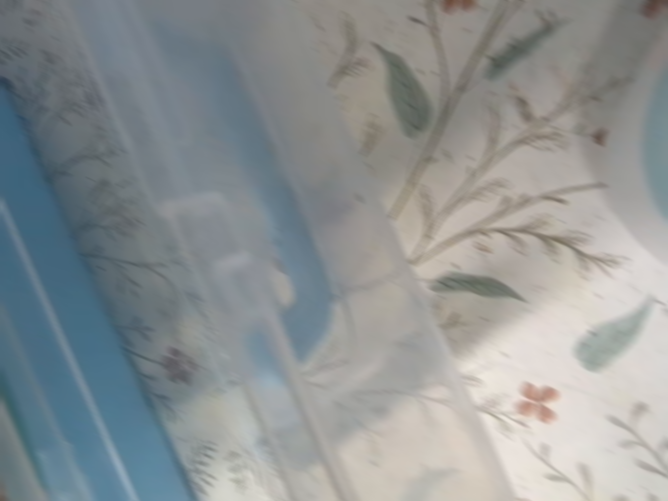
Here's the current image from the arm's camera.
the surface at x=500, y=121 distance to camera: 17.7cm
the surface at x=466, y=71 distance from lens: 17.9cm
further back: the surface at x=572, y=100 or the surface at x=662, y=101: the surface at x=572, y=100
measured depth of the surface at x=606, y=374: 17.3cm
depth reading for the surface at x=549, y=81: 16.9cm
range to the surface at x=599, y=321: 17.2cm
